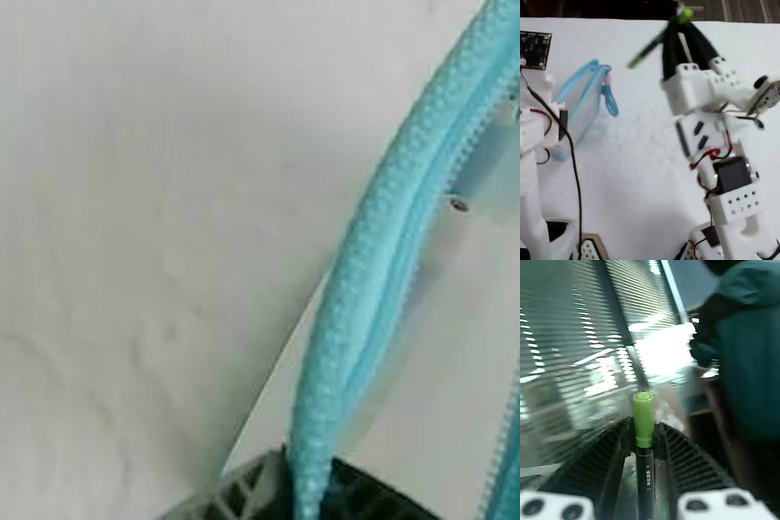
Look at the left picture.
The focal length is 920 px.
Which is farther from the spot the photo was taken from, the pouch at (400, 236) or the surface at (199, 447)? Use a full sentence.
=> Of the pouch at (400, 236) and the surface at (199, 447), the one with the larger depth is the surface at (199, 447).
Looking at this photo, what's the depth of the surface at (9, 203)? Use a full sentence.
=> In this image, the depth of the surface at (9, 203) is roughly 13.6 in.
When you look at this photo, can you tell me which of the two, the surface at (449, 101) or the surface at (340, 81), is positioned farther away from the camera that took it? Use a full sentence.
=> Seen from the camera, of the surface at (449, 101) and the surface at (340, 81) the further one is the surface at (340, 81).
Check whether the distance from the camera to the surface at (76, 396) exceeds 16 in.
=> no
